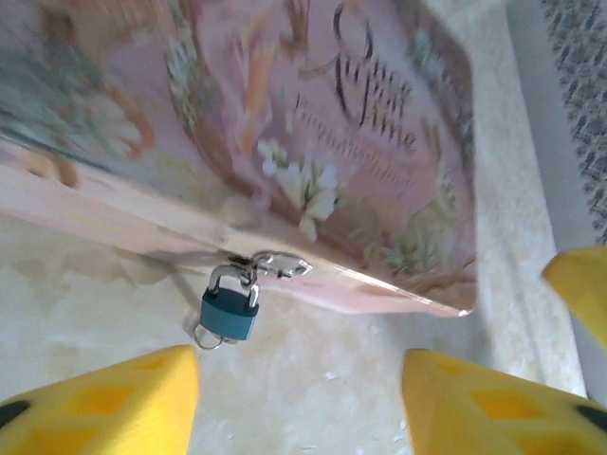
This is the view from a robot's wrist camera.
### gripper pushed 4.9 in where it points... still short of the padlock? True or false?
False.

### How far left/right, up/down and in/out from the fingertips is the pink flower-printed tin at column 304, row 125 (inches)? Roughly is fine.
0 in right, 2 in up and 3 in forward, gripper frame.

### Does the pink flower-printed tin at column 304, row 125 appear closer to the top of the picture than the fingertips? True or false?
True.

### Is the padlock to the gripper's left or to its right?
Left.

